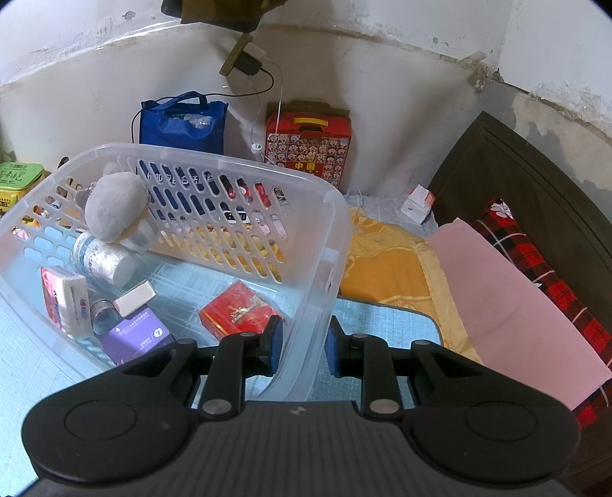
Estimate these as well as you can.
Quick one: depth of the spot at pixel (332, 158), in inches? No need to be exact. Don't use digits. thirty-four inches
Given 6 inches, is the spot at pixel (160, 324) nearer the camera than that? nope
I need to know which is nearer the camera, the spot at pixel (178, 262) or the spot at pixel (505, 80). the spot at pixel (178, 262)
